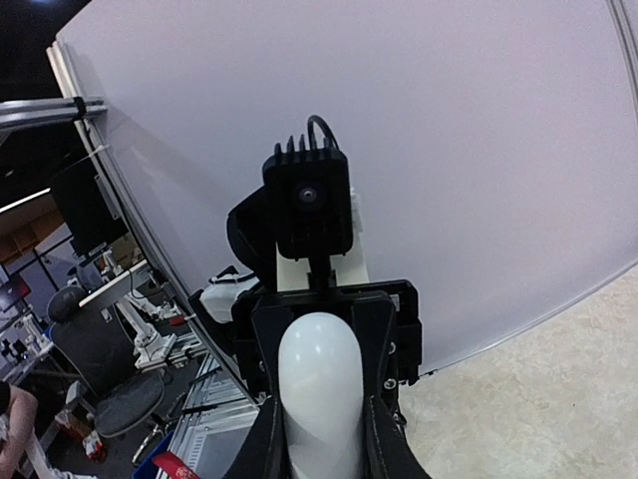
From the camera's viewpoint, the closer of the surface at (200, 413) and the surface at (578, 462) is the surface at (578, 462).
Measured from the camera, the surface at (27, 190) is 3278 mm away.
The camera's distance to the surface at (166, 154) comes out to 529 mm.
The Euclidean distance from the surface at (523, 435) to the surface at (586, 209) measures 451 mm.
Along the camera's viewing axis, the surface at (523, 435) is 396 mm out.
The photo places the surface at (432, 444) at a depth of 469 mm.
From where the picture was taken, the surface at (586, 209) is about 541 mm away.
